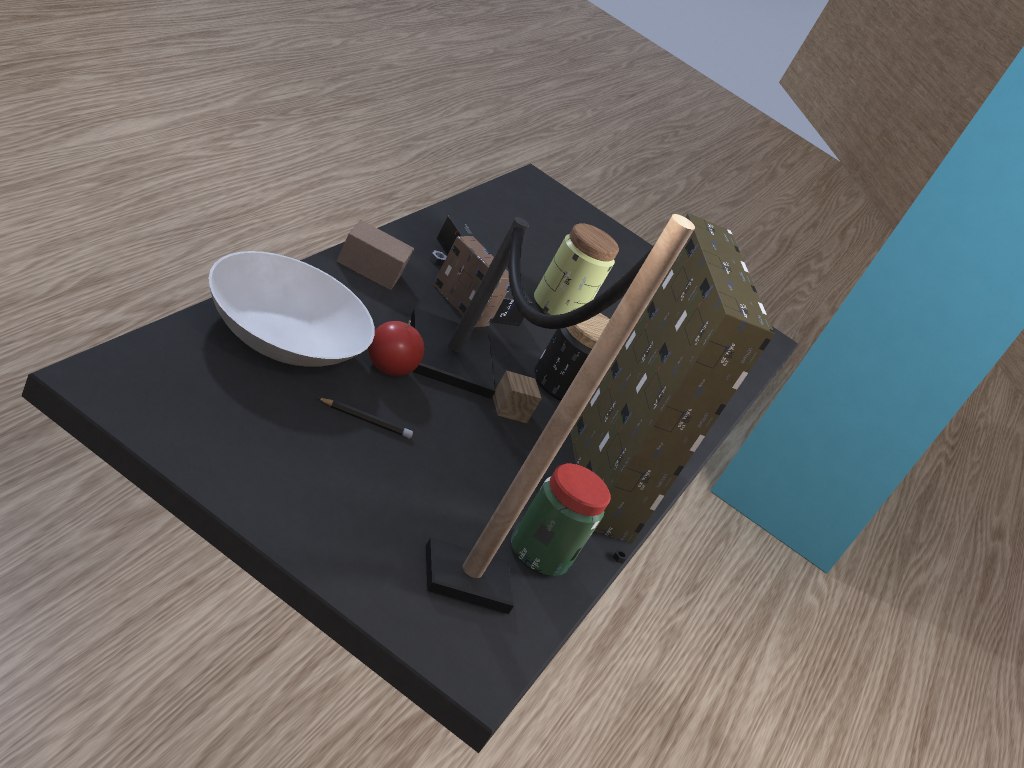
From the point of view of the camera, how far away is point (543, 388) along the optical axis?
5.127ft

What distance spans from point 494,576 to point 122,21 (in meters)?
2.794

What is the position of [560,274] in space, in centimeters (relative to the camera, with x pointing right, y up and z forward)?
(6.3, 14.3, 169.4)

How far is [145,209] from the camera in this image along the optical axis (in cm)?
282.5

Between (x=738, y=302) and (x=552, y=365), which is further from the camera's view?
(x=552, y=365)

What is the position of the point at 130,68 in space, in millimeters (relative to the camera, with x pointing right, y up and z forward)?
(-977, 808, 3331)

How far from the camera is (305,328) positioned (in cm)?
142.7

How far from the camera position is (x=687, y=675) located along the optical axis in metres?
2.393

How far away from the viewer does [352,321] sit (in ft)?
4.706

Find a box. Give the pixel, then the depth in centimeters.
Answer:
[375, 254], 156.8 centimeters

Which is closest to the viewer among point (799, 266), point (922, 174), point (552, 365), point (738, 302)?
point (738, 302)

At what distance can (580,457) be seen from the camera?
57.35 inches

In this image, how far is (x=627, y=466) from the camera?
132.9 cm

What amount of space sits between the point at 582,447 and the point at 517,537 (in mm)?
215

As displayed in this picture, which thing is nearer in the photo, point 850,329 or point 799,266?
point 850,329

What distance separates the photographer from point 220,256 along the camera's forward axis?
2.811 m

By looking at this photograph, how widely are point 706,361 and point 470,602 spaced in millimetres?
325

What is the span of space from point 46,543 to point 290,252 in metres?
1.159
